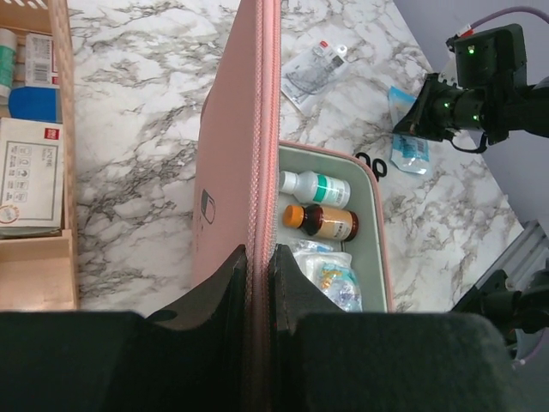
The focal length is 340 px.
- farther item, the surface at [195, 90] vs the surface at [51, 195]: The surface at [195, 90]
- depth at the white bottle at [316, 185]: 45.4 cm
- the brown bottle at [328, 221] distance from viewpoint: 44.7 cm
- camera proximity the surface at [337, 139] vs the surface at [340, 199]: The surface at [340, 199]
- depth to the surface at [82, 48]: 41.5 cm
